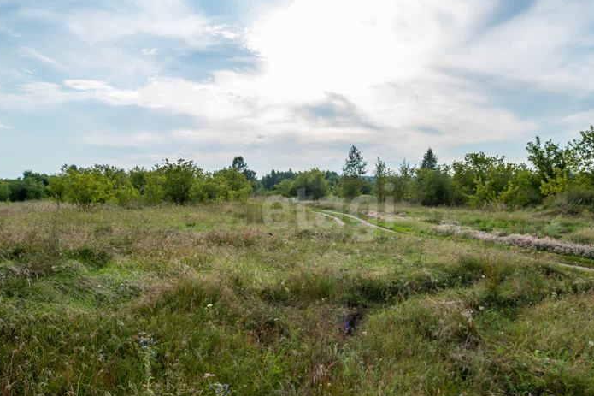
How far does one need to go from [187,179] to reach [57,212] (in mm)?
13441

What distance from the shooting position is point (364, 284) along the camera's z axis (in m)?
8.83

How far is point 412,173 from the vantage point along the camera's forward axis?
48666mm

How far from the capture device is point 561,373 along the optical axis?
433cm

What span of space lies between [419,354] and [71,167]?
32113mm

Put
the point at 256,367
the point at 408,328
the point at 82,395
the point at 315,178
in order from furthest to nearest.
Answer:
the point at 315,178 → the point at 408,328 → the point at 256,367 → the point at 82,395

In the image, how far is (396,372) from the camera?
4.81 m

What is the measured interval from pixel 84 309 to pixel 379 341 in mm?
4989

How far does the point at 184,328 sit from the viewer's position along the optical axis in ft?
18.9

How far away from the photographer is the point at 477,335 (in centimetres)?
586

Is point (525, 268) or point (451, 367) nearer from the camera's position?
point (451, 367)

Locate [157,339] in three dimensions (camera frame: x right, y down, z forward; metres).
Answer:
(-2.10, 2.16, 5.43)

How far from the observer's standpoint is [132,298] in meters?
7.12

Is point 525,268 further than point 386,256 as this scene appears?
No

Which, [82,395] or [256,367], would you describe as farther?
[256,367]

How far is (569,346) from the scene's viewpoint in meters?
5.14

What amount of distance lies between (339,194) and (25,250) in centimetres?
5637

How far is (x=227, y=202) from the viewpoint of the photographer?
120 feet

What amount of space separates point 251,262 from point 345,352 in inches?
222

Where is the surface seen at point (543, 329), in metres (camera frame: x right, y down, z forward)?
(4.31, 2.31, 5.61)

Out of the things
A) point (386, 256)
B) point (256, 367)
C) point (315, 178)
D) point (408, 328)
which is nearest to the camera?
point (256, 367)

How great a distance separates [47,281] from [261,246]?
6.84 metres

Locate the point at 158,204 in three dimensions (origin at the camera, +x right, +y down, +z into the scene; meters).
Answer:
(-11.85, 0.70, 31.48)
